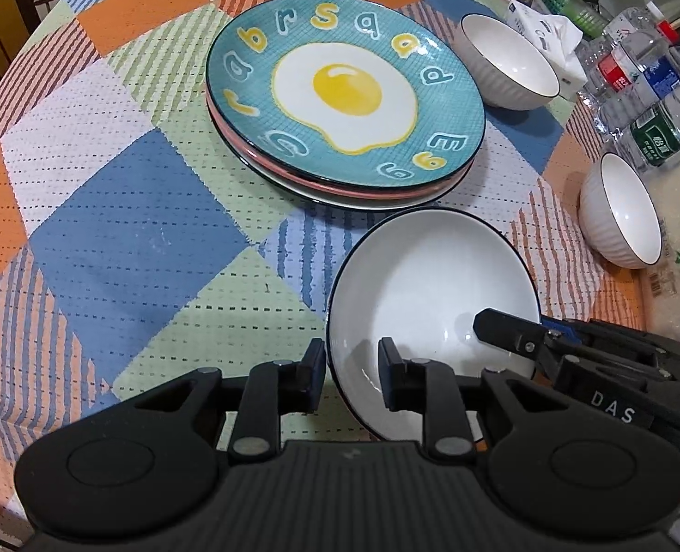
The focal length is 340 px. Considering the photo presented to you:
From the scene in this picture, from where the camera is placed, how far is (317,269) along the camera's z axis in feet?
0.685

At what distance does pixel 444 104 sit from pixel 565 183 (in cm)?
16.9

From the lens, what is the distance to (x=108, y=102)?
19.8 centimetres

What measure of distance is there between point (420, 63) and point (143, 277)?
263 millimetres

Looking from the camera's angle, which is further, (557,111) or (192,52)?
(557,111)

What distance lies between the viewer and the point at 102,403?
0.154m

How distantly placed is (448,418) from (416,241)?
0.116m

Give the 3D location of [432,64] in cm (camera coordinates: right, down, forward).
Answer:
(7.6, -17.5, 23.9)

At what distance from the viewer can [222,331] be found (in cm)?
18.5

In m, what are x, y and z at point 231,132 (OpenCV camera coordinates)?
(-0.059, -0.077, 0.168)

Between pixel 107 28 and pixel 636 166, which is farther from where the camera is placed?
pixel 636 166

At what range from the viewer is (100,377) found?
0.519ft

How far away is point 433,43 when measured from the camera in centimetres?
23.3

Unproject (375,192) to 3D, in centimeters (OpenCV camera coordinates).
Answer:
(1.9, -4.5, 18.0)

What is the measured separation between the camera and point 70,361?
0.155 meters

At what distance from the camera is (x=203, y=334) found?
182mm

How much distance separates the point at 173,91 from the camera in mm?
214

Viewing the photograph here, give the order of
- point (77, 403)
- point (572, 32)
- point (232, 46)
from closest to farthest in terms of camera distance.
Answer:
point (77, 403) < point (232, 46) < point (572, 32)

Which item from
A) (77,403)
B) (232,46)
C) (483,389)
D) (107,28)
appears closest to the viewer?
(483,389)

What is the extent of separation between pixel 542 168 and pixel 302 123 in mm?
241

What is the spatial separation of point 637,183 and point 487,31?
0.231 m

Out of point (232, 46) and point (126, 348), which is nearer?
point (126, 348)

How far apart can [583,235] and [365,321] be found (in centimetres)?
26.6
